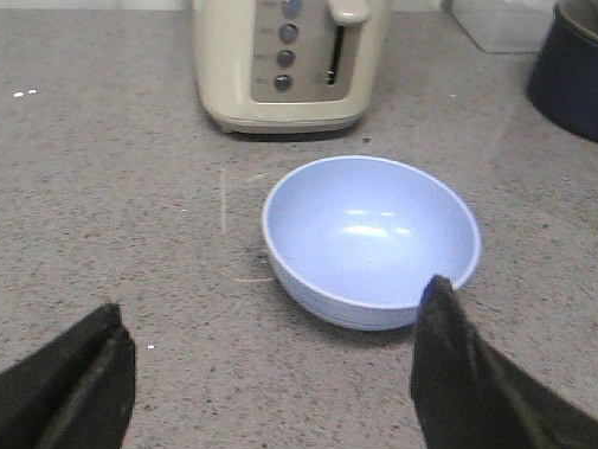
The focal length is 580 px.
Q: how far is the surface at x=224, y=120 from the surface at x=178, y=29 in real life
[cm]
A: Roughly 21.6cm
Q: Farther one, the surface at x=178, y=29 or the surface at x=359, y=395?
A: The surface at x=178, y=29
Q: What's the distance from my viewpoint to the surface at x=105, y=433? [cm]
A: Roughly 9.7cm
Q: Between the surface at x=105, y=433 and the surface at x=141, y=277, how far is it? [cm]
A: Roughly 29.6cm
